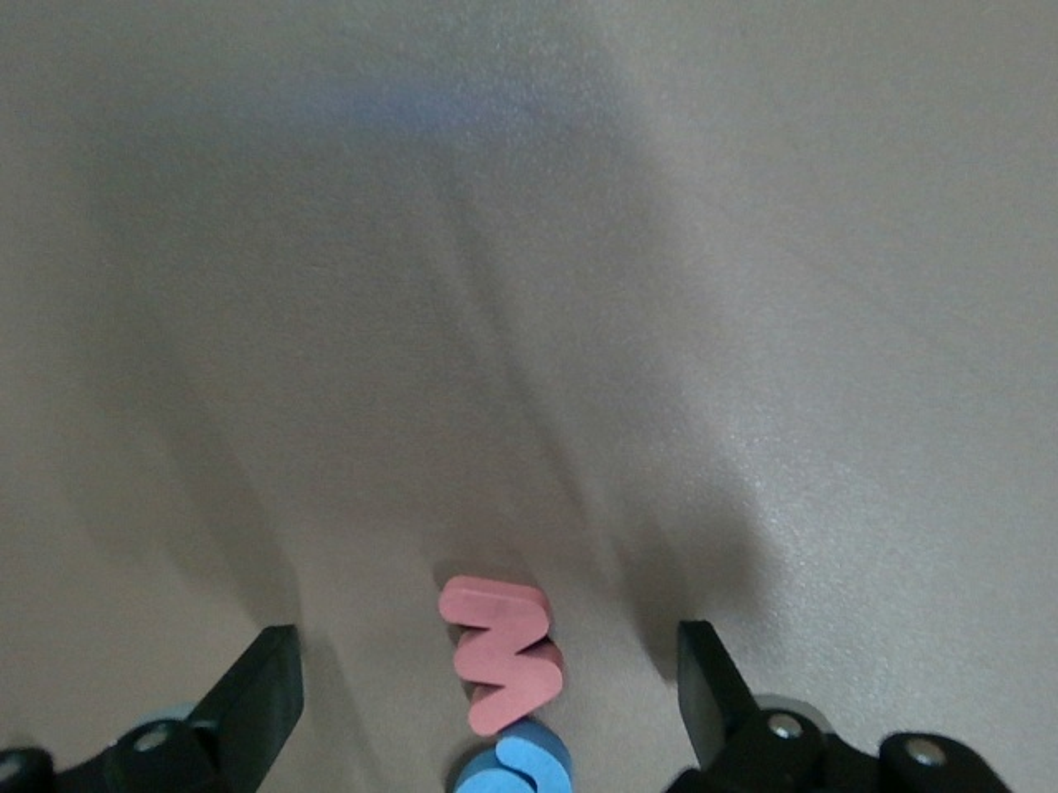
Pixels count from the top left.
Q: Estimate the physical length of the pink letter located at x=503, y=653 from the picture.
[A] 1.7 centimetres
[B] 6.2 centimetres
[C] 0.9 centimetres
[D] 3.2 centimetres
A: D
